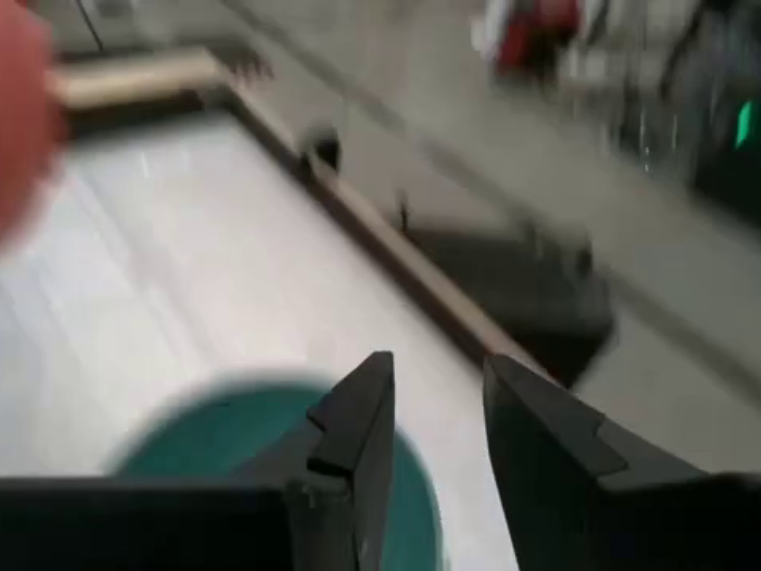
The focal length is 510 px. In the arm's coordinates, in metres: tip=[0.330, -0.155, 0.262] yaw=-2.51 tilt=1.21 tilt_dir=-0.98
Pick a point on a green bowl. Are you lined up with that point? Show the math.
Green bowl: at (225, 425)
Where the gripper would land, going straight down: below the image
Offset right in the image ≈ -0.082 m
Offset up in the image ≈ 0.084 m
Image right, in the arm's axes = (cos(yaw), sin(yaw)) = (cos(-2.51), sin(-2.51)) = (-0.807, -0.590)
Image up, in the arm's axes = (-sin(yaw), cos(yaw)) = (0.590, -0.807)
Move = offset right × image right + offset up × image up = -0.082 × (-0.807, -0.590) + 0.084 × (0.590, -0.807) = (0.116, -0.019) m
New position = tip + move = (0.330, -0.155) + (0.116, -0.019) = (0.446, -0.174) m
Distance to move = √(0.116² + (-0.019)²) = 0.118 m
Lined up (within 0.02 m)? 0.118 ≥ 0.02, so no
